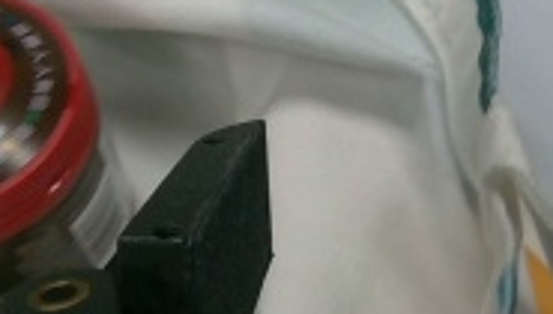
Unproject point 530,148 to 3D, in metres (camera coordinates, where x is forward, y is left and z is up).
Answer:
(0.236, -0.097, 0.003)

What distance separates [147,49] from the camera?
0.780ft

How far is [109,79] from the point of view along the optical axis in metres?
0.242

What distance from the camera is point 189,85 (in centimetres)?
23.7

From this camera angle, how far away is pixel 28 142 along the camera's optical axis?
5.86 inches

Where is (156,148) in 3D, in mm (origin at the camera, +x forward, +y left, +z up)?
(231, 39, 3)

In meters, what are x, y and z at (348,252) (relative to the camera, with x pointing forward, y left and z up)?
(0.169, -0.019, -0.025)

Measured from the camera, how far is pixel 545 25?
0.874 feet

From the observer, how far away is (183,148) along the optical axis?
0.232 metres

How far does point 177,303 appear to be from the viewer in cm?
7.1

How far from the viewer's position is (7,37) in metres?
0.161

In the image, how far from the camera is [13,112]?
5.96 inches
